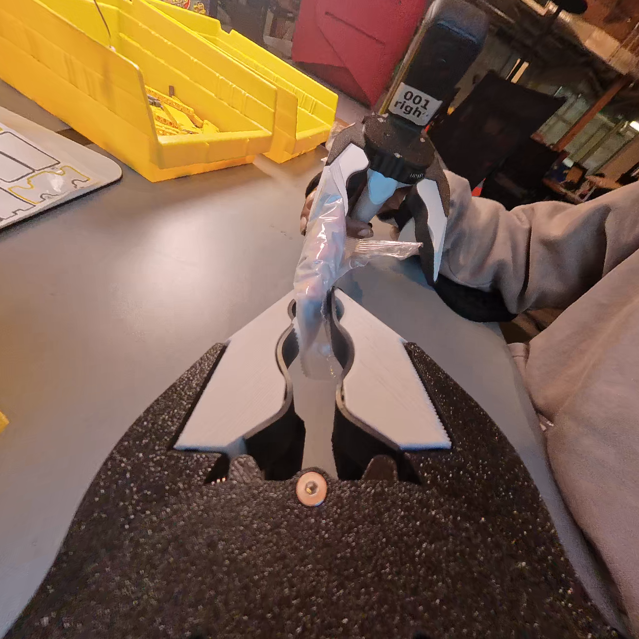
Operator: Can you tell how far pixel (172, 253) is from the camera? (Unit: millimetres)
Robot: It's roughly 243 mm from the lens.
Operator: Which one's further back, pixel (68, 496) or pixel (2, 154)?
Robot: Pixel (2, 154) is the more distant one.
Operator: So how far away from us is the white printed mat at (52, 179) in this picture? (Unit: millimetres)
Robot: About 230 mm from the camera.
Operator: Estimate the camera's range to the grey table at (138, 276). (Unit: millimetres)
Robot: 215 mm from the camera.
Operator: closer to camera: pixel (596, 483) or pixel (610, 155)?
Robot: Pixel (596, 483) is closer.
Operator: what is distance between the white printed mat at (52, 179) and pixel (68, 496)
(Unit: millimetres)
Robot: They're about 254 mm apart.
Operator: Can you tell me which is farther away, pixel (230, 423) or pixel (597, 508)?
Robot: Looks like pixel (597, 508).
